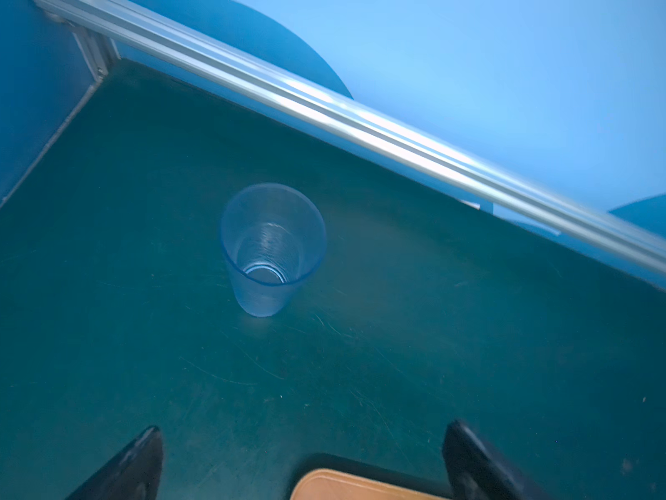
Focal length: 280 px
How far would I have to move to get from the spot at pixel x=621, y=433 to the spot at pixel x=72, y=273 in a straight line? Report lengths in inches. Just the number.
28.5
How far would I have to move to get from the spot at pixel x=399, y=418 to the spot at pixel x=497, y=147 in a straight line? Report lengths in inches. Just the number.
13.8
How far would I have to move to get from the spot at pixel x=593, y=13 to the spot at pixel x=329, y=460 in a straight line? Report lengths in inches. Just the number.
18.4
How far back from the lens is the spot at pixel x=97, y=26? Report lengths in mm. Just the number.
312
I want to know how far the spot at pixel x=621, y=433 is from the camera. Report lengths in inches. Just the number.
16.3
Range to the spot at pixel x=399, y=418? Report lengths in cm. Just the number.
32.4
